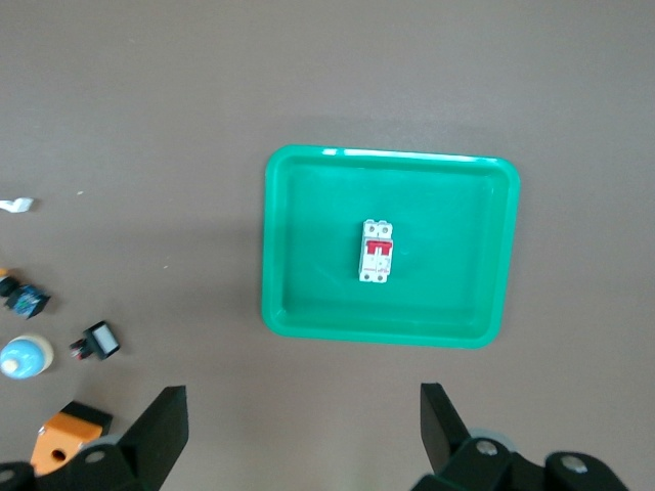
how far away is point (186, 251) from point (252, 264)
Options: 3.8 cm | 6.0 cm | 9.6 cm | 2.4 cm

9.6 cm

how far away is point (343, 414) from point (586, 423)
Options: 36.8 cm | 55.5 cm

36.8 cm

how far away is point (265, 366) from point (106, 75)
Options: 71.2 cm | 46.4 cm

46.4 cm

